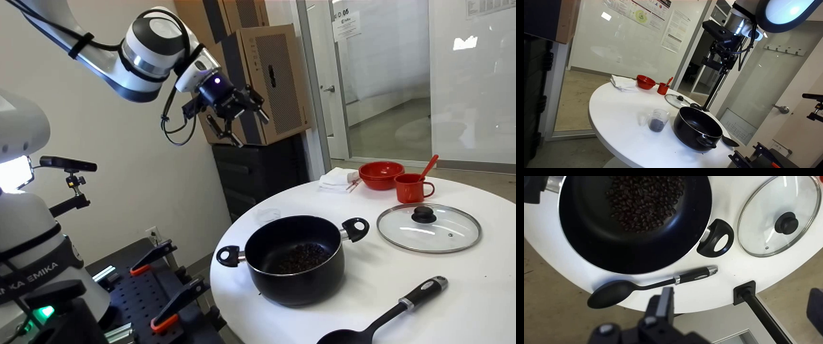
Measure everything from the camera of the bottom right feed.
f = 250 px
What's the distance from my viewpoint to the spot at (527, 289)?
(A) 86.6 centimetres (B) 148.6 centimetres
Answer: B
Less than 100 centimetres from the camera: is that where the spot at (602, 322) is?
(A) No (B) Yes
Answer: A
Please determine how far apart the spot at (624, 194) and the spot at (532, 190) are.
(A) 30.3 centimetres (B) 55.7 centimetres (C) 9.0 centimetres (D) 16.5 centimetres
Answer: D
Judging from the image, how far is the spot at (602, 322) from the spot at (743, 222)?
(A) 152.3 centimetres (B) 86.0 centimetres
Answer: A
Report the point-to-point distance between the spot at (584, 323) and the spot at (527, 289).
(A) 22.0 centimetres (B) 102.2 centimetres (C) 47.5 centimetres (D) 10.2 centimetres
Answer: C
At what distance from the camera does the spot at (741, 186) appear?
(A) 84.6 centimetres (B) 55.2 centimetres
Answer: B
